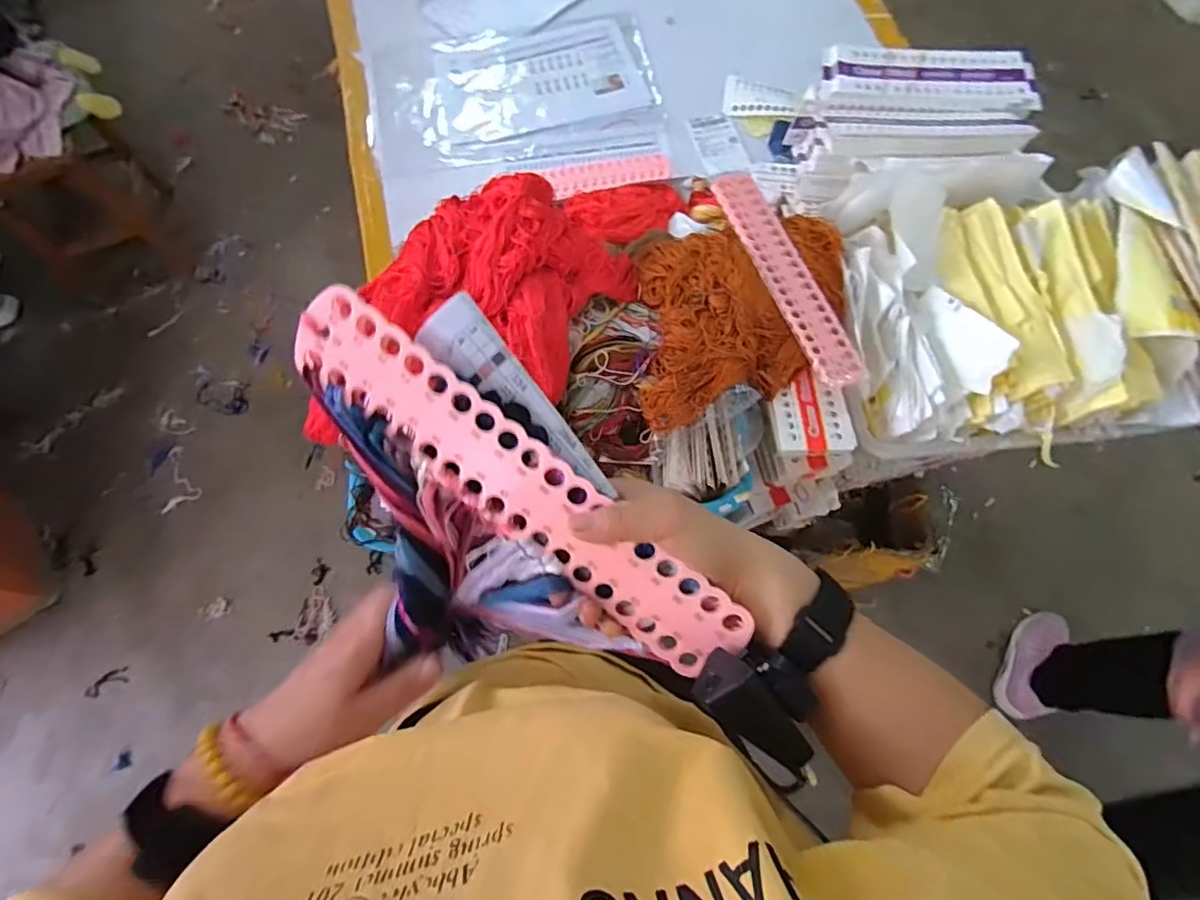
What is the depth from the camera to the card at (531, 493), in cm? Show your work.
Edges: (340, 285), (691, 676)
Actual size parallel to the image plane ≈ 28.9 cm
Size in the image = √((691 − 340)² + (676 − 285)²) = 525 px
Focal length ≈ 570 px
Depth = focal length × actual size / size in the image = 570 × 28.9 / 525 = 31.4 cm
